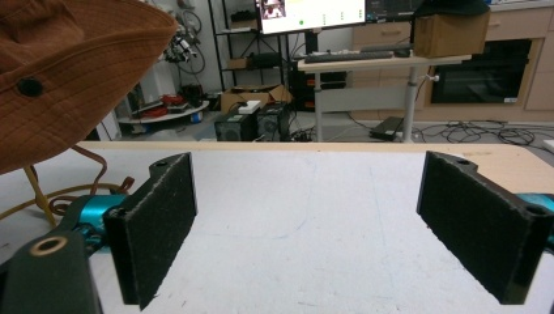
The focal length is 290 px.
- Please tell me the depth of point [263, 35] as seen from the camera.
- approximately 1.72 meters
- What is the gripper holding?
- Nothing, its jaws are open
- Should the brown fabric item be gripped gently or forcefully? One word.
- Gently
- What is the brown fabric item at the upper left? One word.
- Hat
- Depth to the spot near [39, 195], please.
- approximately 0.31 meters
- Can you measure point [294, 101] to the spot near [39, 195]?
- approximately 2.86 meters
